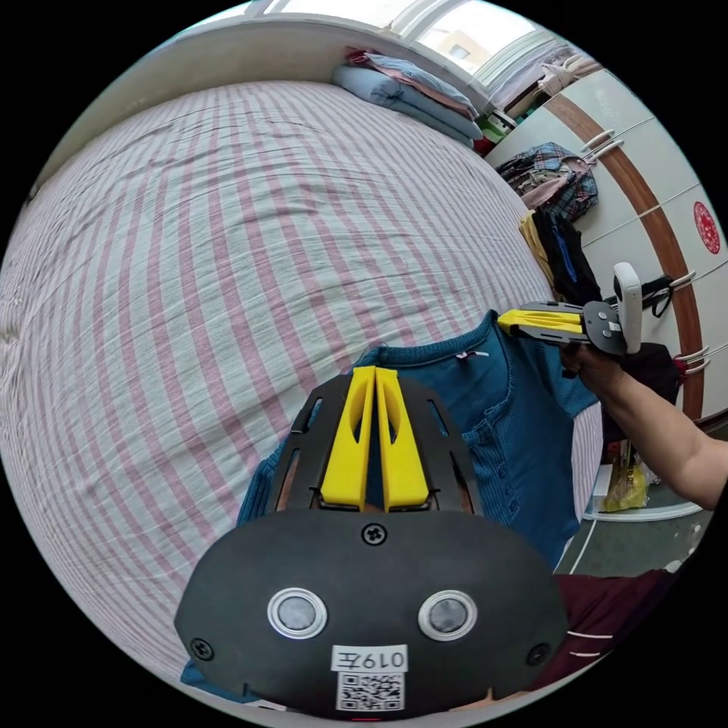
Find the distance between the spot at <264, 477> and the camera. [millimetres] Leave out the unit.
=> 157
Find the depth of the spot at <356, 227>. [millimetres] Leave out the unit.
=> 247
Is the spot at <437, 338> nearer than 200 millimetres to the camera or not? Reply YES or NO.
=> NO
Which is the closer of the two, the spot at <505, 282> or the spot at <211, 242>?
=> spot at <211, 242>
How far is the spot at <381, 218> from me, looking through this camera? [millimetres] Leave out the unit.
=> 268
Find the distance between the spot at <356, 227> and the spot at <381, 218>. [millimetres] Leave out the unit.
=> 52
Estimate the camera's range to the spot at <201, 436>. [millimetres] Leave out the unit.
=> 147
